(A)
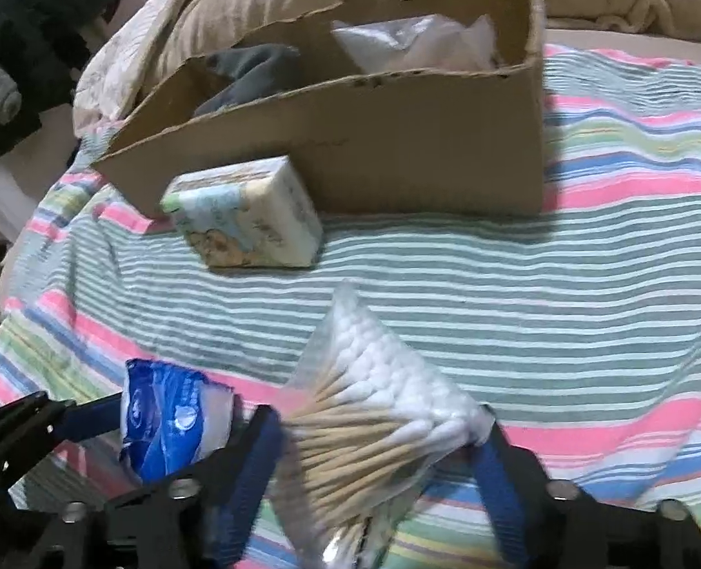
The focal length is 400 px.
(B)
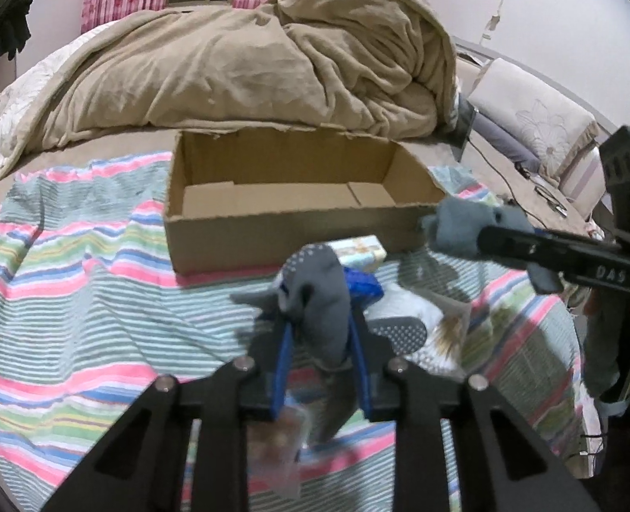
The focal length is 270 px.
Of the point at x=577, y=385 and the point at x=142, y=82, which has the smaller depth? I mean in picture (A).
The point at x=577, y=385

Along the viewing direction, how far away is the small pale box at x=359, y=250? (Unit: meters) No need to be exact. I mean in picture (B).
Approximately 0.20 meters

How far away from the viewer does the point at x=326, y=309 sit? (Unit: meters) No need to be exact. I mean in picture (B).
Approximately 0.11 meters

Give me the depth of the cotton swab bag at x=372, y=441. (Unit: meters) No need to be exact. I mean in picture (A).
Approximately 0.10 meters

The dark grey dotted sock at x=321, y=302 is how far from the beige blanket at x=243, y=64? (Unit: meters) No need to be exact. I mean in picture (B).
Approximately 0.45 meters

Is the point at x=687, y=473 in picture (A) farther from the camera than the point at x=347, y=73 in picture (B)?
Nope

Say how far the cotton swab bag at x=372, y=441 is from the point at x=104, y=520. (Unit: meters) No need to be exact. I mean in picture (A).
Approximately 0.07 meters

